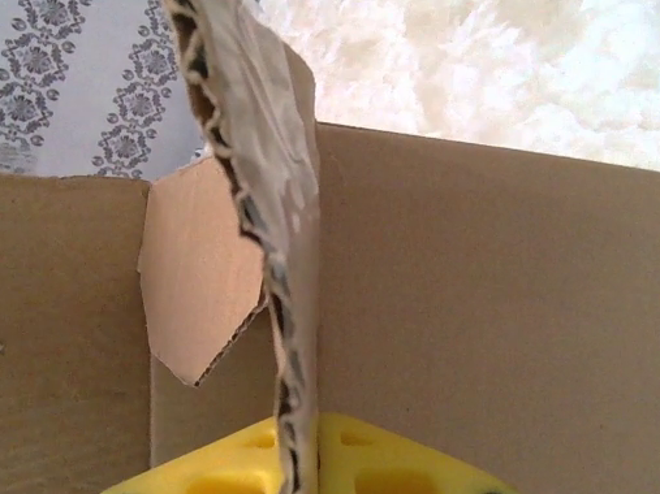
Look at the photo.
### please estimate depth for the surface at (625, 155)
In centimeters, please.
I'd estimate 31 cm.

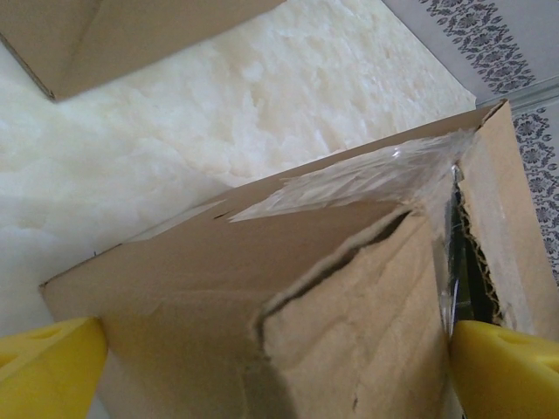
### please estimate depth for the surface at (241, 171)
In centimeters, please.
I'd estimate 25 cm.

